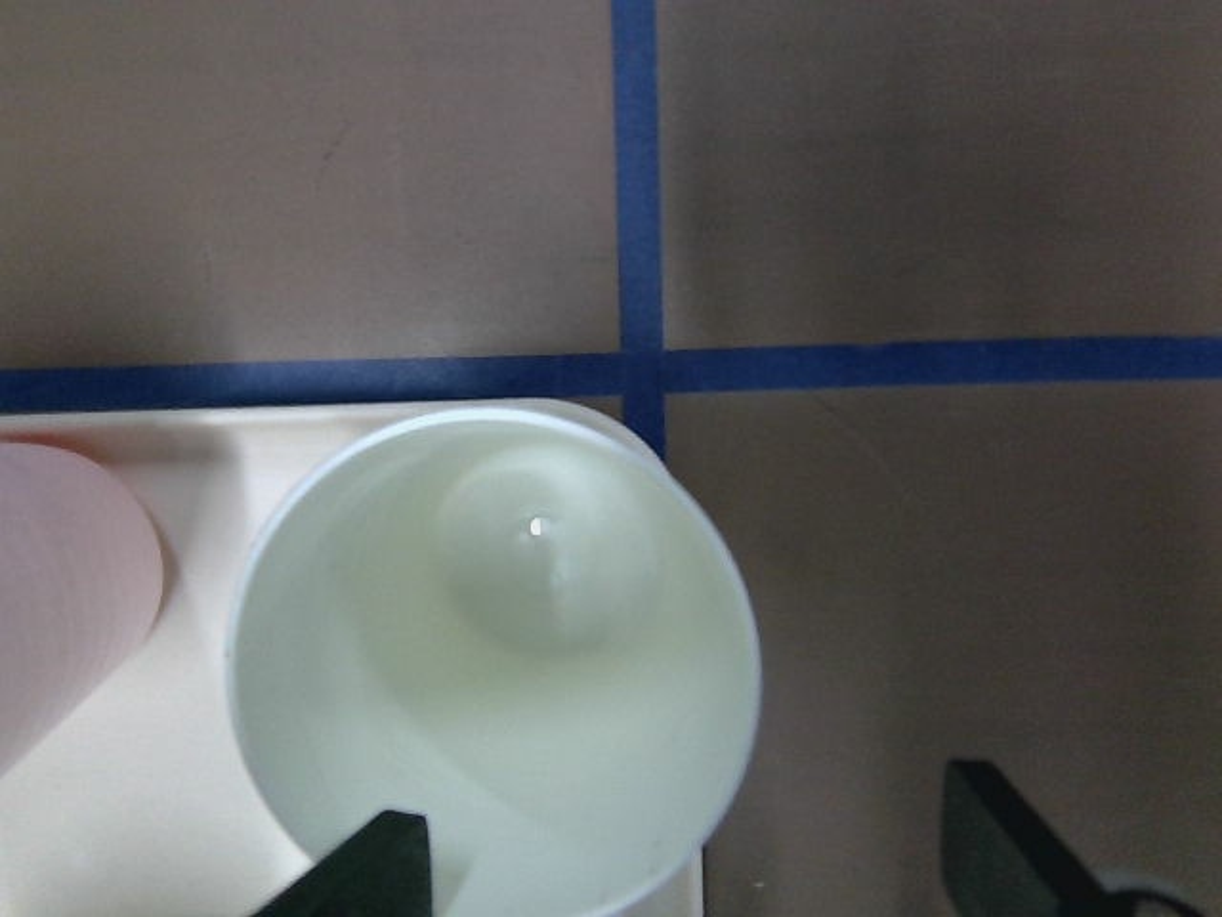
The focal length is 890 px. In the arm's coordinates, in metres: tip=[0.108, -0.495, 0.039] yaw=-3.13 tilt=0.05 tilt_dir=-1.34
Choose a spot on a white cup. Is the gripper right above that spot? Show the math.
White cup: pixel (493, 629)
Where the gripper would land: (684, 779)
Offset right in the picture ≈ -0.041 m
Offset up in the picture ≈ 0.017 m
Picture right, in the arm's axes = (cos(yaw), sin(yaw)) = (cos(-3.13), sin(-3.13)) = (-1.000, -0.012)
Picture up, in the arm's axes = (-sin(yaw), cos(yaw)) = (0.012, -1.000)
Move = offset right × picture right + offset up × picture up = -0.041 × (-1.000, -0.012) + 0.017 × (0.012, -1.000) = (0.041, -0.017) m
Target = tip + move = (0.108, -0.495) + (0.041, -0.017) = (0.149, -0.512) m
Distance to move = √(0.041² + (-0.017)²) = 0.044 m
Lined up (within 0.02 m)? 0.044 ≥ 0.02, so no
